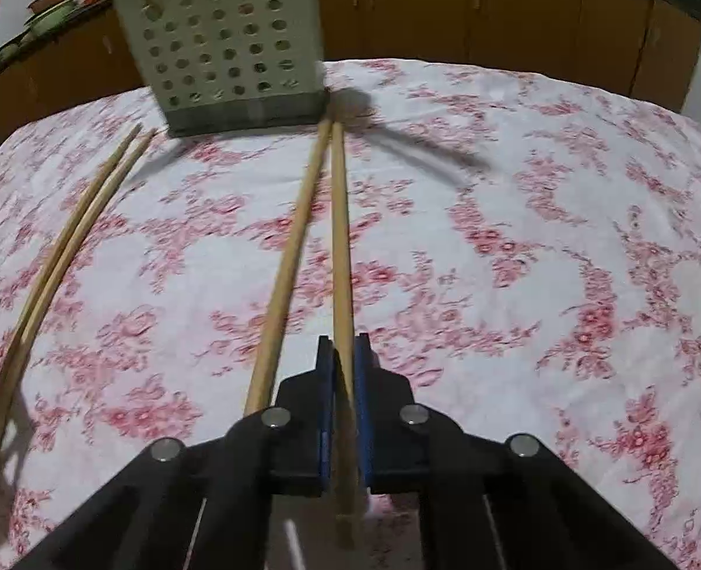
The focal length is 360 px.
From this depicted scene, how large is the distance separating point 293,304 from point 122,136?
0.250 metres

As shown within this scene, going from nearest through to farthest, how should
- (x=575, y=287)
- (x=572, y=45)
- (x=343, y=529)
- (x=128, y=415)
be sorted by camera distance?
(x=343, y=529)
(x=128, y=415)
(x=575, y=287)
(x=572, y=45)

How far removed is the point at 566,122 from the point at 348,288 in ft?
0.745

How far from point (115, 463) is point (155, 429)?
0.082 feet

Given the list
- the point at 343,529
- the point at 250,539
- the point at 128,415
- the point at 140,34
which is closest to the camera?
the point at 250,539

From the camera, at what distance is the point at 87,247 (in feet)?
0.573

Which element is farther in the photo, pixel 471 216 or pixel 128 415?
pixel 471 216

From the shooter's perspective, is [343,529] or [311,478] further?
[343,529]

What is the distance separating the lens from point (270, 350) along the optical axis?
13.2 cm

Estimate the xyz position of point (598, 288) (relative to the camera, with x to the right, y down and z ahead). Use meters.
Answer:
(0.116, 0.004, 0.139)

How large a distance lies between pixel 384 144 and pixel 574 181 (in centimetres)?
12.2

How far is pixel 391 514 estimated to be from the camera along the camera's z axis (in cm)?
9.8

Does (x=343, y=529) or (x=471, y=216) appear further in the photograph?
(x=471, y=216)

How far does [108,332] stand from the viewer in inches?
5.55

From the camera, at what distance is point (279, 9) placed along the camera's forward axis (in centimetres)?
15.9

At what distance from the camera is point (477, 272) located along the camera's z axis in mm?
149

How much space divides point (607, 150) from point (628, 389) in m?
0.187

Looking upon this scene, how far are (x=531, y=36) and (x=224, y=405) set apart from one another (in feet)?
4.775

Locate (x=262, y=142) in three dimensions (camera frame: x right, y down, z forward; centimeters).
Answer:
(-5.8, -9.4, 21.9)

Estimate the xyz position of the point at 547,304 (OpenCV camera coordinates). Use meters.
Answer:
(0.084, 0.010, 0.137)

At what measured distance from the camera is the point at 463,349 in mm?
130

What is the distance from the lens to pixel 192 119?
225mm

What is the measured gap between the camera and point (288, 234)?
0.168m
